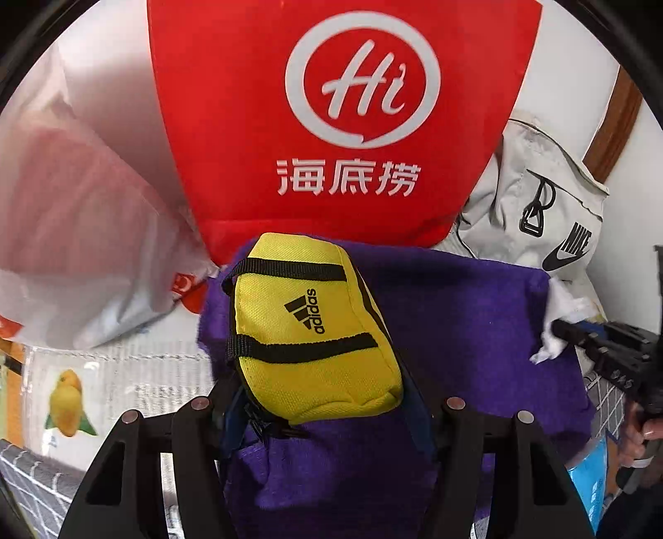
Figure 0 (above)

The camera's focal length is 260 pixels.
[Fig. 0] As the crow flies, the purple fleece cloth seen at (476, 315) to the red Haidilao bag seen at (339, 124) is twenty centimetres.
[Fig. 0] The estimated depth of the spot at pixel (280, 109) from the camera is eleven centimetres.
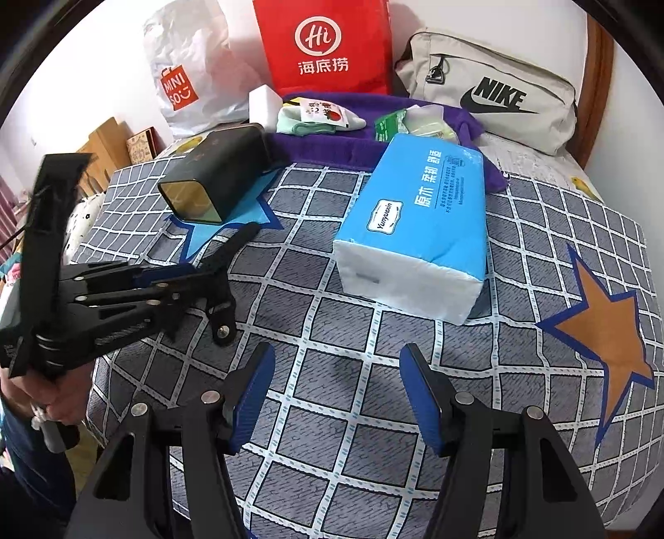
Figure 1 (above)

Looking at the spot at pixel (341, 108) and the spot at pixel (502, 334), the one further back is the spot at pixel (341, 108).
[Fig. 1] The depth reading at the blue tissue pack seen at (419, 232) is thirteen centimetres.
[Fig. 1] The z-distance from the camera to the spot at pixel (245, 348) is seventeen centimetres.
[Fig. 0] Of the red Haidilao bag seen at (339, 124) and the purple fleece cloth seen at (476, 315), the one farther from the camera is the purple fleece cloth.
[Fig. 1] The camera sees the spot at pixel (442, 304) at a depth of fourteen centimetres.
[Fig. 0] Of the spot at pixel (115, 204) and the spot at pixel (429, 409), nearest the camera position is the spot at pixel (429, 409).
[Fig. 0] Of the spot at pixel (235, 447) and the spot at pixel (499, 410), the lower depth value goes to the spot at pixel (235, 447).
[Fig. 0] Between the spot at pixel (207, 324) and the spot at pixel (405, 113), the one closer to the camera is the spot at pixel (405, 113).
